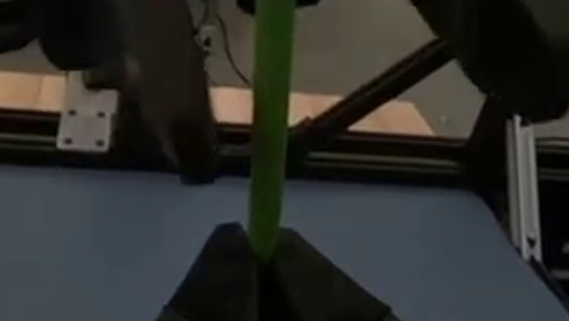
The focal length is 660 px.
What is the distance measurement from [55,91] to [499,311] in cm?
50.1

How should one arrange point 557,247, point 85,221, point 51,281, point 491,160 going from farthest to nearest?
point 557,247 → point 491,160 → point 85,221 → point 51,281

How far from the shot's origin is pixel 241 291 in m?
0.079

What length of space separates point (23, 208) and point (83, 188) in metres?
0.061

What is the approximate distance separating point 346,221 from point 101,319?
0.258 m

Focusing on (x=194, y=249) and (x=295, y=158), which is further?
(x=295, y=158)

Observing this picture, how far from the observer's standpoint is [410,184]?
709mm

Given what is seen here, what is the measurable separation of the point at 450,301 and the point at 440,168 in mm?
187

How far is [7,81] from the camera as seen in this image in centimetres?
70.8

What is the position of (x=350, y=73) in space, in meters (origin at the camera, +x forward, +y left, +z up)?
(2.816, -0.269, 0.369)

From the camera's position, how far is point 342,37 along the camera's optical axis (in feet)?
10.214

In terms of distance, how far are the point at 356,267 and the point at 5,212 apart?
31.1 cm

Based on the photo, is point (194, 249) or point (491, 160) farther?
point (491, 160)

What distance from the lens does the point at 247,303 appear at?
7.6 cm

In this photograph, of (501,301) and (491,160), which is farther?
(491,160)

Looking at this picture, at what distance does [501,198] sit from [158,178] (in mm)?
347

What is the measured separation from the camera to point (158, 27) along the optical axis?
3.60 inches

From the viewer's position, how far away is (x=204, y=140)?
0.295 feet

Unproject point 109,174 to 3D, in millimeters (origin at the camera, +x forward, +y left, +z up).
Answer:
(625, 171, -14)

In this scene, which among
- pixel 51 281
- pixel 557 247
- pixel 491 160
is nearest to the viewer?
pixel 51 281

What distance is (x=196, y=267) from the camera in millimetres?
87

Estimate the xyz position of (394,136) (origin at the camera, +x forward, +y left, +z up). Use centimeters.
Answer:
(75.3, -12.1, 2.8)

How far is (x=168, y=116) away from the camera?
87 mm
